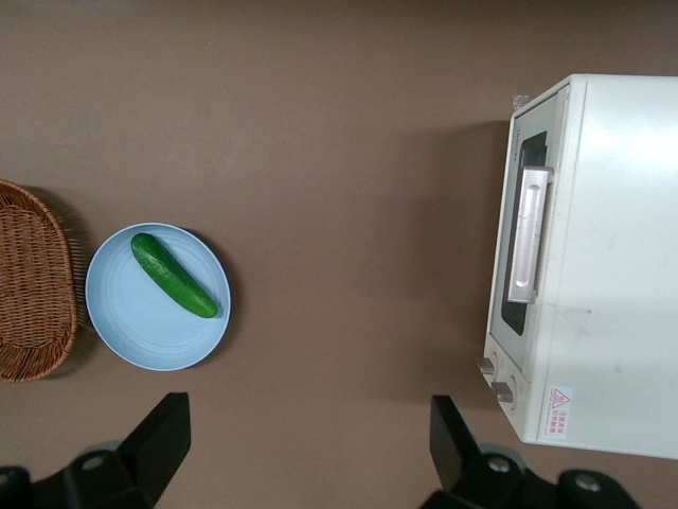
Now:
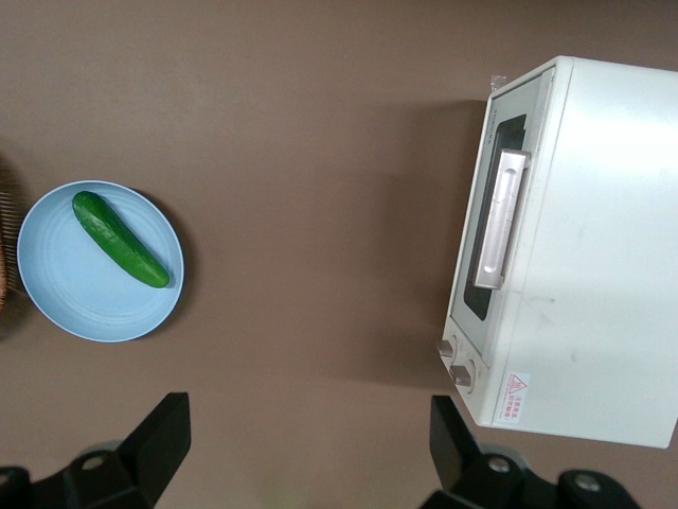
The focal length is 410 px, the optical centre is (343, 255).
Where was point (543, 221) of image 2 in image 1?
[572, 233]
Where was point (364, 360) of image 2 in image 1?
[407, 381]
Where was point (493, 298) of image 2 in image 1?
[528, 312]
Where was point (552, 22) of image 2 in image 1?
[569, 40]
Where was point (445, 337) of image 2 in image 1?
[486, 355]
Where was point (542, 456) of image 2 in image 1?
hidden
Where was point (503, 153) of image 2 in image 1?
[525, 170]
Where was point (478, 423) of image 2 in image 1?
[522, 440]
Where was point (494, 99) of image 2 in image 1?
[516, 118]
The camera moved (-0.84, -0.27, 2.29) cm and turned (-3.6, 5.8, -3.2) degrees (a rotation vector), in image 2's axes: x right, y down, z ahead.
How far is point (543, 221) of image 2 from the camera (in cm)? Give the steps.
Same point in image 1: (572, 233)
Lens distortion: small
Corrected for the turn = (572, 233) rotated by (3.6, -5.8, 3.2) degrees = (523, 220)
Parallax in x = 523 - 543 = -20 px
Pixels from centre = 523 - 343 = 180 px
Depth = (focal length · move right - pixels from centre · move ahead) / parallax = (410 · (-0.84) - 180 · 2.29) / (-20) = (-344.4 - 412.2) / (-20) = -756.6 / (-20) = 37.8 cm
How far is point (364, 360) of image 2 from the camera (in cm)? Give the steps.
Same point in image 1: (407, 381)
Lens distortion: small
Corrected for the turn = (407, 381) rotated by (3.6, -5.8, 3.2) degrees = (358, 354)
Parallax in x = 358 - 364 = -6 px, too small to triangulate
Estimated depth ≈ 62.1 cm
